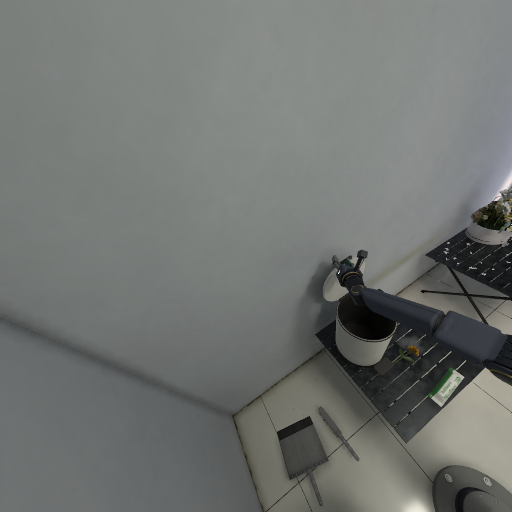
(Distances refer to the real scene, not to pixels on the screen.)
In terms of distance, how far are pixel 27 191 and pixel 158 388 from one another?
78.9 centimetres

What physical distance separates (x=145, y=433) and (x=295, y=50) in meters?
1.107

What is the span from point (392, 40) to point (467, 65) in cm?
42.6

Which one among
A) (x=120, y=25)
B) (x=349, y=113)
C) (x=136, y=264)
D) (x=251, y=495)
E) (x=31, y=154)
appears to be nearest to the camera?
(x=120, y=25)

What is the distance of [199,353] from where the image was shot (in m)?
0.806

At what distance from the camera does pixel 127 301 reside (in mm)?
529

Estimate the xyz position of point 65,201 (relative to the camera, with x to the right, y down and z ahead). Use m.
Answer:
(-0.364, -0.104, 0.363)

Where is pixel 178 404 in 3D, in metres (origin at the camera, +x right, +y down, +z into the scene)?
(-0.345, 0.660, 0.843)

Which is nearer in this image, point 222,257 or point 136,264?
point 136,264

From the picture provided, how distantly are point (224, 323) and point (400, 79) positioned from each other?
1.000 m

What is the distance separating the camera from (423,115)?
684 millimetres

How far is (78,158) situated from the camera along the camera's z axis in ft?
1.118

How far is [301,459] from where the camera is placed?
3.712 feet

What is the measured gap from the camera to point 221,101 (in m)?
0.393

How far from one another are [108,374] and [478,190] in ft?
7.422

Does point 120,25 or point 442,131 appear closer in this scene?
point 120,25

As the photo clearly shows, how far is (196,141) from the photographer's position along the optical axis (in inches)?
16.11

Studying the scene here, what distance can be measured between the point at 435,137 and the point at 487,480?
1.588 metres

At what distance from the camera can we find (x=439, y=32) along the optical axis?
541 mm

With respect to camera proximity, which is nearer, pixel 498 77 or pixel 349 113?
pixel 349 113

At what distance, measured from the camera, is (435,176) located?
0.943m

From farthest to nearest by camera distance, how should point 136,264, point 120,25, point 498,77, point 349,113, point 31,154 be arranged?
1. point 498,77
2. point 349,113
3. point 136,264
4. point 31,154
5. point 120,25

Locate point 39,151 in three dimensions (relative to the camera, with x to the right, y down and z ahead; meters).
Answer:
(-0.361, -0.174, 0.316)
